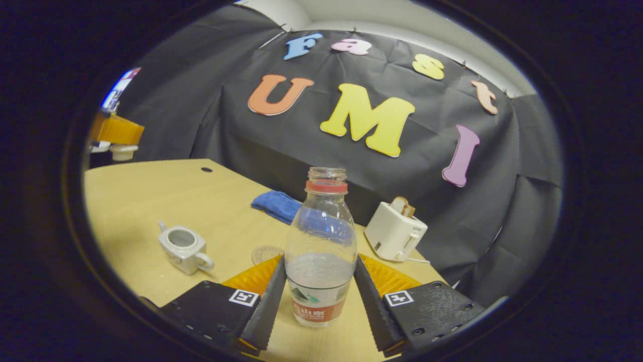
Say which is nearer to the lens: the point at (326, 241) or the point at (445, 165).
the point at (326, 241)

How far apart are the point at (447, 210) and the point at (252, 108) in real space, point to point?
about 109.9 centimeters

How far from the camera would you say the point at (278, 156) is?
about 72.2 centimeters

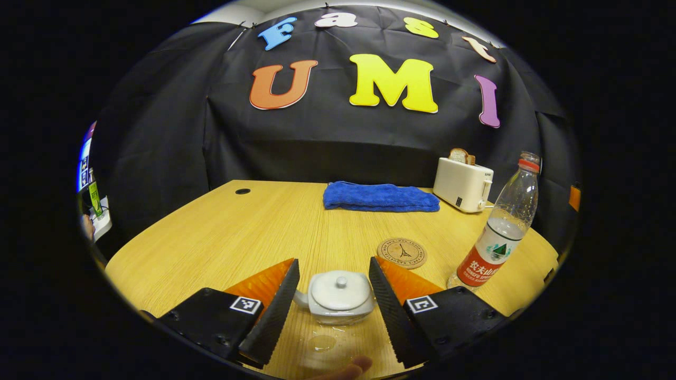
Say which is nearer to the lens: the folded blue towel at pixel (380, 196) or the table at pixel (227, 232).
the table

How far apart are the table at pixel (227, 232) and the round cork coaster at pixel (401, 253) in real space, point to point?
about 32.4 centimeters

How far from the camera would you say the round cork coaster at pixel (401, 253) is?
about 24.7 centimeters

